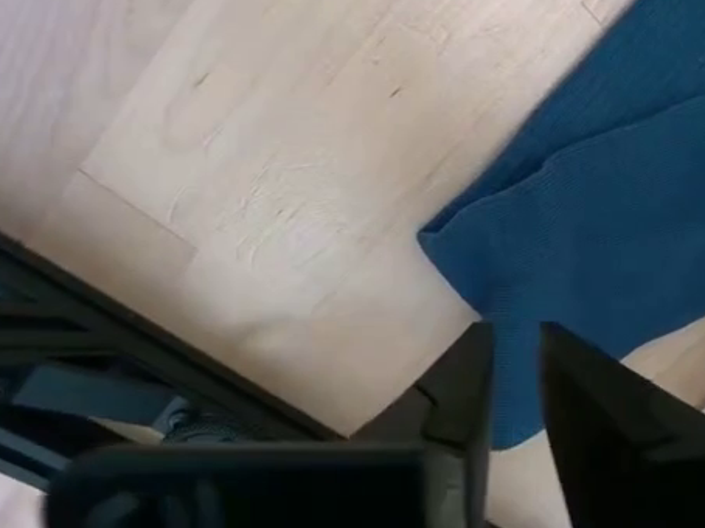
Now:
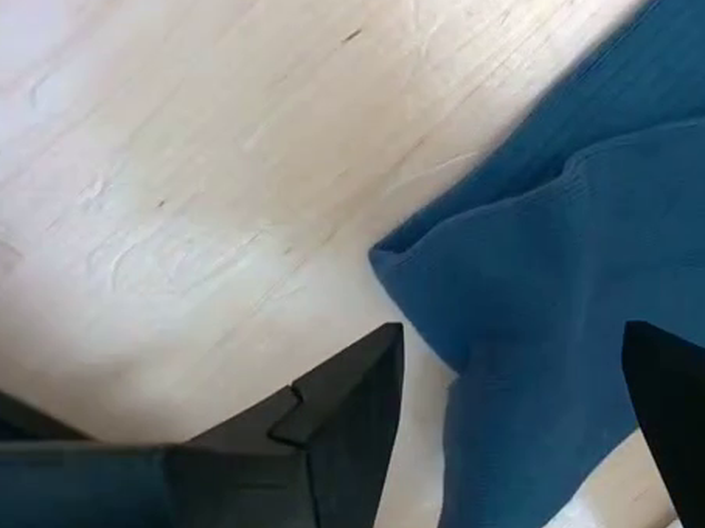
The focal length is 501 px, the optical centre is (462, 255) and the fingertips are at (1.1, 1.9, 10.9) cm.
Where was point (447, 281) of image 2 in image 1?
[471, 249]
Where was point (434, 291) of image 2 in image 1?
[460, 258]
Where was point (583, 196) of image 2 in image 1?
[562, 183]
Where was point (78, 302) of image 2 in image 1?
[231, 280]
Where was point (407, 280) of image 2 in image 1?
[442, 252]
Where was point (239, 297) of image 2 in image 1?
[332, 271]
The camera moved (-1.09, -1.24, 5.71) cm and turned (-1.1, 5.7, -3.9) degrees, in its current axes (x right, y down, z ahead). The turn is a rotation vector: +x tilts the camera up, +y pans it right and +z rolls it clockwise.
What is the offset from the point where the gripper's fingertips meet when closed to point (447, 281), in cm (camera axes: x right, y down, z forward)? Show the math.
In image 1: (471, 249)
Lens distortion: small
With the camera's turn undone = (471, 249) rotated by (1.1, -5.7, 3.9) degrees = (422, 238)
Shift in y = 238 − 281 = -43 px
Pixels from centre = 238 − 255 = -17 px
Depth = (focal length × move down − pixels from centre × move ahead) ÷ shift = (501 × (-1.24) − (-17) × 5.71) ÷ (-43) = (-621.24 − (-97.07)) ÷ (-43) = -524.17 ÷ (-43) = 12.2 cm
Right of the camera = (x − centre x) × depth ÷ focal length = (447 − 462) × 12.2 ÷ 501 = -0.4 cm
Down from the camera = (y − centre y) × depth ÷ focal length = (281 − 255) × 12.2 ÷ 501 = 0.6 cm
Offset = (right, down, depth) − fingertips = (-0.4, 0.6, 12.2) − (1.1, 1.9, 10.9) = (-1.5, -1.3, 1.3) cm
If I closed now, would that point be between the fingertips? no
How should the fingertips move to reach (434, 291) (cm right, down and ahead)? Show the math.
In image 1: (460, 258)
Lens distortion: small
With the camera's turn undone = (460, 258) rotated by (1.1, -5.7, 3.9) degrees = (410, 247)
Shift in y = 247 − 291 = -44 px
Pixels from centre = 247 − 255 = -8 px
Depth = (focal length × move down − pixels from centre × move ahead) ÷ shift = (501 × (-1.24) − (-8) × 5.71) ÷ (-44) = (-621.24 − (-45.68)) ÷ (-44) = -575.56 ÷ (-44) = 13.1 cm
Right of the camera = (x − centre x) × depth ÷ focal length = (434 − 462) × 13.1 ÷ 501 = -0.7 cm
Down from the camera = (y − centre y) × depth ÷ focal length = (291 − 255) × 13.1 ÷ 501 = 0.9 cm
Offset = (right, down, depth) − fingertips = (-0.7, 0.9, 13.1) − (1.1, 1.9, 10.9) = (-1.8, -1.0, 2.2) cm
If I closed now, would that point be between the fingertips? no
